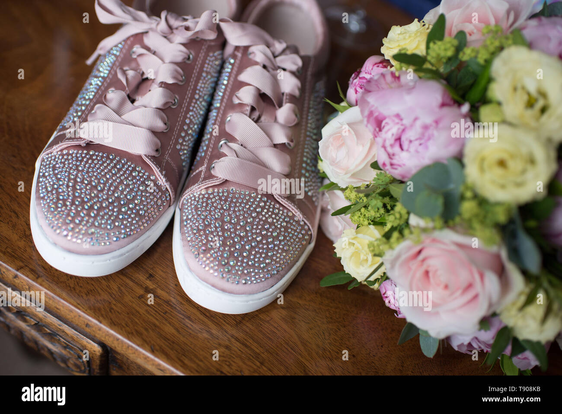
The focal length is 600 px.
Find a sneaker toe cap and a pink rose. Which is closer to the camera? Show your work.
Sneaker toe cap: at (95, 200), depth: about 42.3 cm
Pink rose: at (451, 282), depth: about 32.4 cm
Comparison: 32.4 < 42.3
Closer to the camera: pink rose
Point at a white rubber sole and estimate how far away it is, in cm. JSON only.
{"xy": [93, 260], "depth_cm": 41.9}
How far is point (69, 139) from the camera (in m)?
0.449
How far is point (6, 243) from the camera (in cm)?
44.2
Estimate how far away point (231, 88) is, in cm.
50.6
